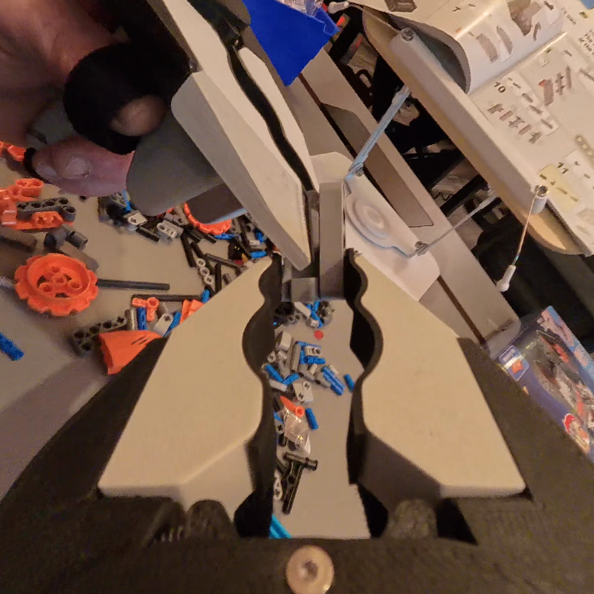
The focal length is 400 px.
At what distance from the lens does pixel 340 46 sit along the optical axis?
2.412 metres

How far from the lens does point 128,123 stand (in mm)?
136

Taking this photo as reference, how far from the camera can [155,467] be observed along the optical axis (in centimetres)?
6.6

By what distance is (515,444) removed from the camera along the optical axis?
68mm

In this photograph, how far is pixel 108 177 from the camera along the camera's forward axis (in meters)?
0.184

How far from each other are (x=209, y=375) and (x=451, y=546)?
53mm

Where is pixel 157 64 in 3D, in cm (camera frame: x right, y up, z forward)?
(-4.2, 7.0, 12.1)

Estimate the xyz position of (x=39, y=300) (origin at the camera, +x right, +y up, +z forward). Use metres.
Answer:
(-0.140, -0.002, 0.223)

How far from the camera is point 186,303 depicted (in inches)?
11.11

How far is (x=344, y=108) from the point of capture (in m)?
0.693

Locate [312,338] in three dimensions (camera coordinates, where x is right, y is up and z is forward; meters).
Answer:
(0.013, -0.035, 0.341)

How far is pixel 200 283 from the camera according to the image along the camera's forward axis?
306 mm

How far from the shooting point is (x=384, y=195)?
593 millimetres

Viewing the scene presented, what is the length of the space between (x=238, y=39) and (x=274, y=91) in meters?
0.029
